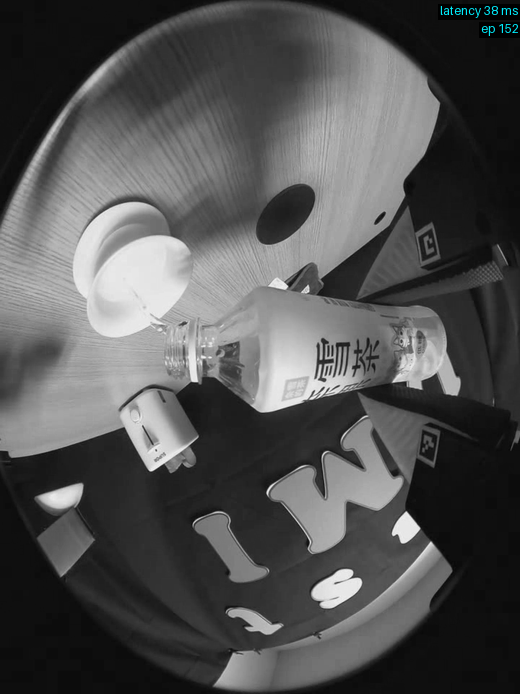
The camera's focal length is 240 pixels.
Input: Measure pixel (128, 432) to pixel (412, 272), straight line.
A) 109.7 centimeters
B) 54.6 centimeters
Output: B
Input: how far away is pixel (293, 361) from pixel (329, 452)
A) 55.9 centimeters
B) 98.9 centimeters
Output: A
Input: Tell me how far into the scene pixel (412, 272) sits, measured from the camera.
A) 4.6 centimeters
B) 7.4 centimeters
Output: B
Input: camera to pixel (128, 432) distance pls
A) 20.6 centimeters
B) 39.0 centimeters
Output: B
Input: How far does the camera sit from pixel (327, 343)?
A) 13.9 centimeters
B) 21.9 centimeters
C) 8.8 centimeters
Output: C
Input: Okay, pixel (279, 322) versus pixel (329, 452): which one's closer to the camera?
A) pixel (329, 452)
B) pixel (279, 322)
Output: B
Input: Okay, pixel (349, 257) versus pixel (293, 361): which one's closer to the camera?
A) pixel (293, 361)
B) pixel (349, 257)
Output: A
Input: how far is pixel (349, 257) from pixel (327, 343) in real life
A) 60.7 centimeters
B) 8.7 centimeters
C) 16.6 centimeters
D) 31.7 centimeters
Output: A
